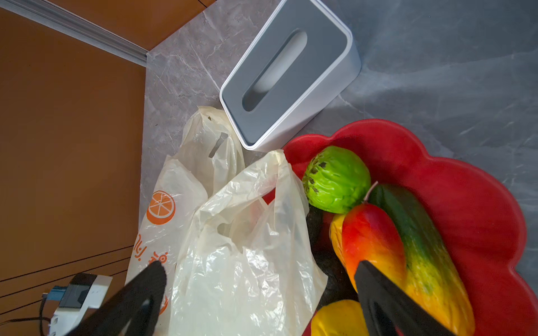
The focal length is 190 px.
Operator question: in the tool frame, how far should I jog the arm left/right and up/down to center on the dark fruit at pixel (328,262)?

76mm right and 100mm down

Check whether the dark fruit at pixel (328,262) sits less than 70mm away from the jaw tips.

no

